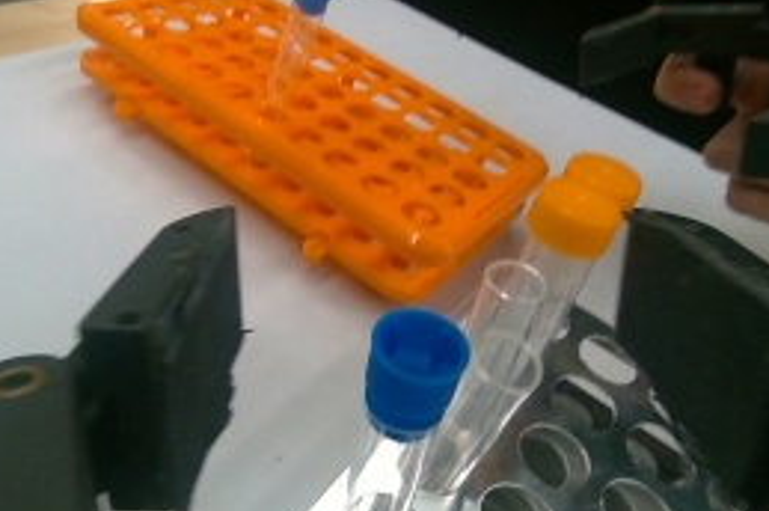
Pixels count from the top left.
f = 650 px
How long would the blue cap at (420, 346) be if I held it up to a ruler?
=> 0.022 metres
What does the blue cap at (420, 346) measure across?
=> 0.014 metres
